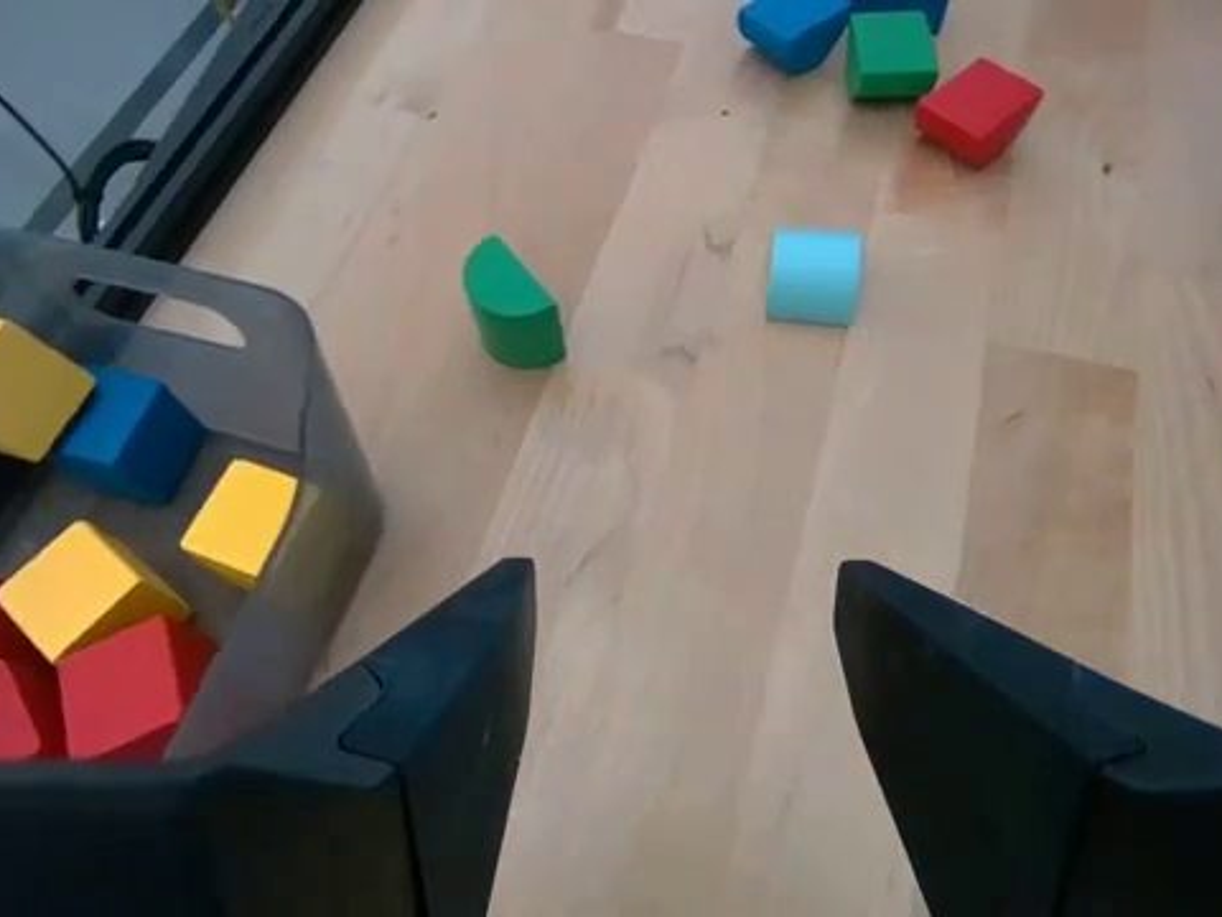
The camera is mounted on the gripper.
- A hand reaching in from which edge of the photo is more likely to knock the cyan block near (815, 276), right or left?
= right
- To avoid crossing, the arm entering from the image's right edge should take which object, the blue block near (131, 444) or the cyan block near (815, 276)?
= the cyan block
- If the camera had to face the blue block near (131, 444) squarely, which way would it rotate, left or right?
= left
